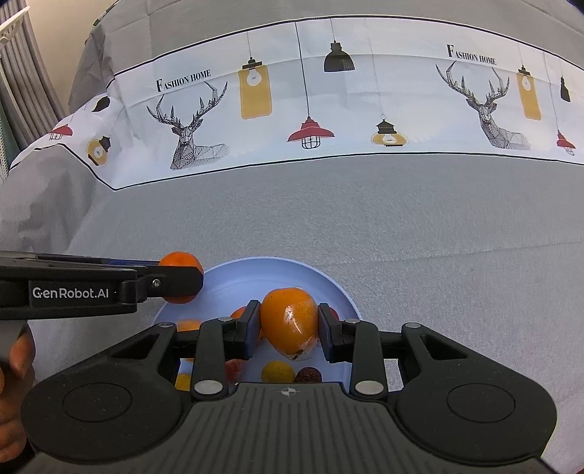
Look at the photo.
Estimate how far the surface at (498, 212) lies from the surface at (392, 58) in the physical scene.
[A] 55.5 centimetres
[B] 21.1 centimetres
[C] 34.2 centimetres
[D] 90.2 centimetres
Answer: C
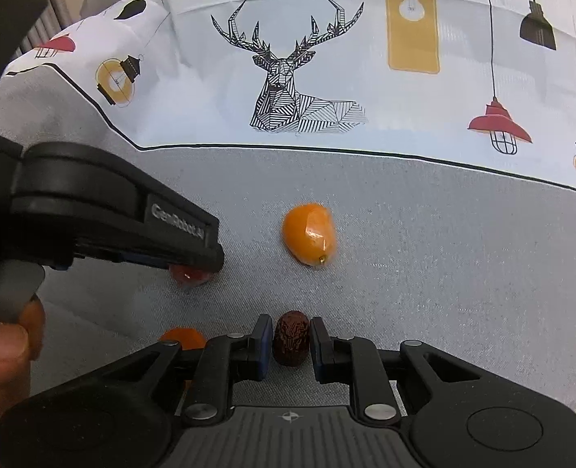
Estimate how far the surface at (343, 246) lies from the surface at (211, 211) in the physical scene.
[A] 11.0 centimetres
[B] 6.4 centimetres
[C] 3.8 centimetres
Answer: A
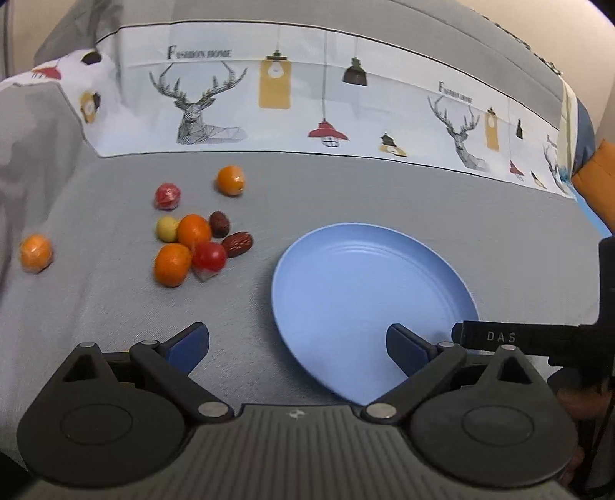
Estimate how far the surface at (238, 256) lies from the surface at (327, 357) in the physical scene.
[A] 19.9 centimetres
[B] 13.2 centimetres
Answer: B
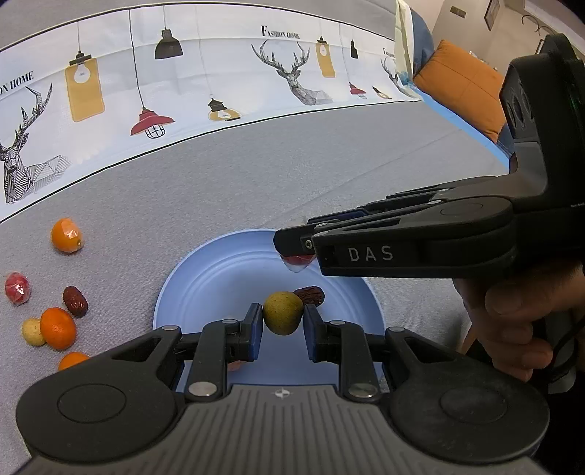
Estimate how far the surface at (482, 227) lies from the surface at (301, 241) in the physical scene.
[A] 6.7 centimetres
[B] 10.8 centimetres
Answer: B
